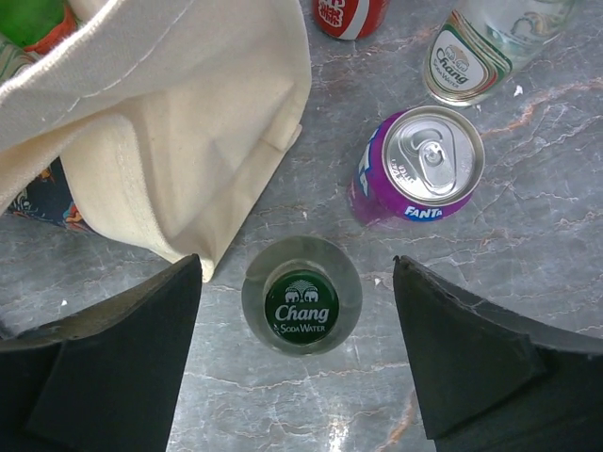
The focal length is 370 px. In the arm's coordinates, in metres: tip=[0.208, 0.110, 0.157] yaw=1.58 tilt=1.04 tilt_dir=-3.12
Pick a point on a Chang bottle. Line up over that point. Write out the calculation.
Chang bottle: at (302, 289)
Going straight down, the gripper lands at: (296, 268)
Error right in the picture ≈ 0.003 m
Error up in the picture ≈ -0.008 m
Picture right, in the arm's axes = (cos(yaw), sin(yaw)) = (cos(1.58), sin(1.58)) = (-0.009, 1.000)
Picture up, in the arm's axes = (-sin(yaw), cos(yaw)) = (-1.000, -0.009)
Move = error right × picture right + error up × picture up = 0.003 × (-0.009, 1.000) + (-0.008) × (-1.000, -0.009) = (0.008, 0.003) m
Target = tip + move = (0.208, 0.110) + (0.008, 0.003) = (0.216, 0.113) m
Distance to move = √(0.008² + 0.003²) = 0.009 m
Lined up before the move (within 0.02 m)? 0.009 < 0.02, so yes
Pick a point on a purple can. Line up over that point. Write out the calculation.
Purple can: at (419, 171)
Going straight down, the gripper lands at: (296, 268)
Error right in the picture ≈ 0.062 m
Error up in the picture ≈ 0.050 m
Picture right, in the arm's axes = (cos(yaw), sin(yaw)) = (cos(1.58), sin(1.58)) = (-0.009, 1.000)
Picture up, in the arm's axes = (-sin(yaw), cos(yaw)) = (-1.000, -0.009)
Move = error right × picture right + error up × picture up = 0.062 × (-0.009, 1.000) + 0.050 × (-1.000, -0.009) = (-0.051, 0.062) m
Target = tip + move = (0.208, 0.110) + (-0.051, 0.062) = (0.157, 0.172) m
Distance to move = √((-0.051)² + 0.062²) = 0.080 m
Lined up before the move (within 0.02 m)? 0.080 ≥ 0.02, so no
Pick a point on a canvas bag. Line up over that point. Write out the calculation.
Canvas bag: at (168, 105)
Going straight down, the gripper lands at: (296, 268)
Error right in the picture ≈ -0.065 m
Error up in the picture ≈ 0.083 m
Picture right, in the arm's axes = (cos(yaw), sin(yaw)) = (cos(1.58), sin(1.58)) = (-0.009, 1.000)
Picture up, in the arm's axes = (-sin(yaw), cos(yaw)) = (-1.000, -0.009)
Move = error right × picture right + error up × picture up = -0.065 × (-0.009, 1.000) + 0.083 × (-1.000, -0.009) = (-0.082, -0.066) m
Target = tip + move = (0.208, 0.110) + (-0.082, -0.066) = (0.126, 0.044) m
Distance to move = √((-0.082)² + (-0.066)²) = 0.105 m
Lined up before the move (within 0.02 m)? 0.105 ≥ 0.02, so no
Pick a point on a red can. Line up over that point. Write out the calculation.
Red can: at (346, 19)
Going straight down, the gripper lands at: (296, 268)
Error right in the picture ≈ 0.035 m
Error up in the picture ≈ 0.197 m
Picture right, in the arm's axes = (cos(yaw), sin(yaw)) = (cos(1.58), sin(1.58)) = (-0.009, 1.000)
Picture up, in the arm's axes = (-sin(yaw), cos(yaw)) = (-1.000, -0.009)
Move = error right × picture right + error up × picture up = 0.035 × (-0.009, 1.000) + 0.197 × (-1.000, -0.009) = (-0.197, 0.033) m
Target = tip + move = (0.208, 0.110) + (-0.197, 0.033) = (0.011, 0.143) m
Distance to move = √((-0.197)² + 0.033²) = 0.200 m
Lined up before the move (within 0.02 m)? 0.200 ≥ 0.02, so no
